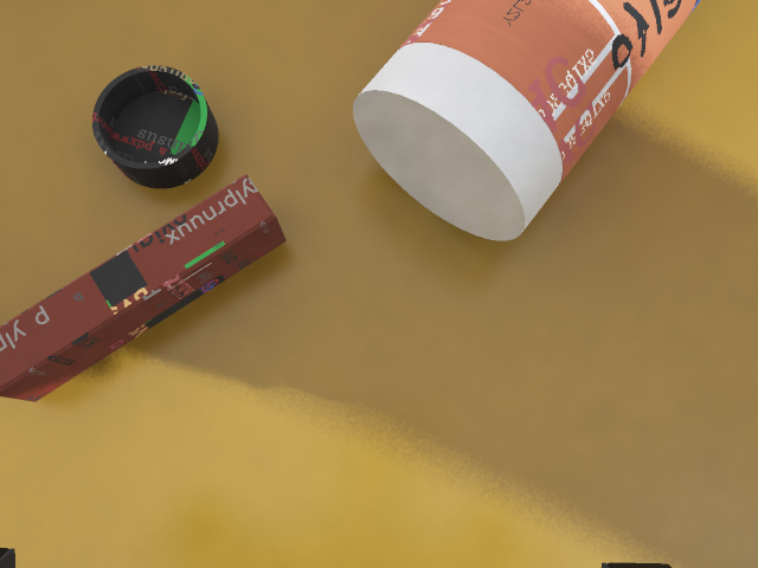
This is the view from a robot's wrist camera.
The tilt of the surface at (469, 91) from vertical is 89°.
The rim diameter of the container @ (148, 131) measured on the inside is 2.7 cm.
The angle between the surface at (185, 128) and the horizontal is 0°.
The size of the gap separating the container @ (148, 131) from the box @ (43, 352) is 1.6 cm.
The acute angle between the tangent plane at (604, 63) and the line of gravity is 45°.
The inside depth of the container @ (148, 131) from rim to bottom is 1.0 cm.
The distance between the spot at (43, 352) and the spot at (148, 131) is 6.8 cm.
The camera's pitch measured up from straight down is 15°.
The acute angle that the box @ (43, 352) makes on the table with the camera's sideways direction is 35°.
